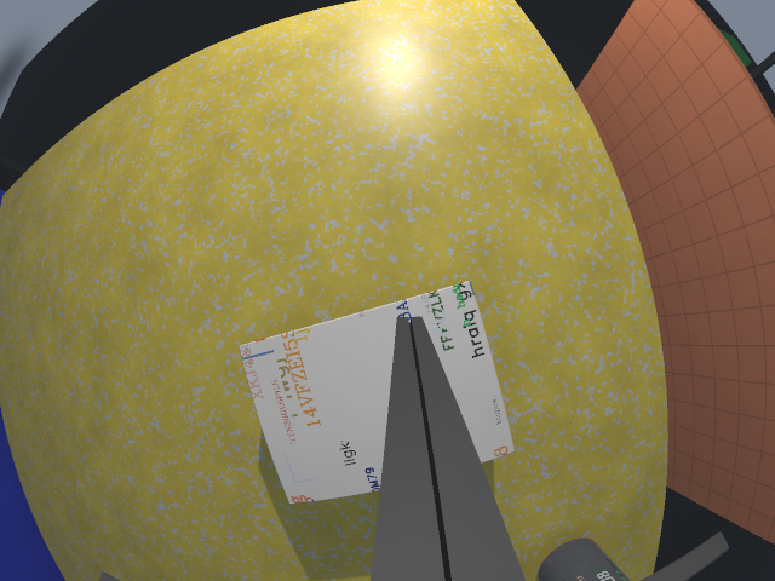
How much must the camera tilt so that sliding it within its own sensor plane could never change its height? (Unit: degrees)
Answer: 7
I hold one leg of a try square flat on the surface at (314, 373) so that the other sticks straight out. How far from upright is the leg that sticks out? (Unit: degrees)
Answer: 0
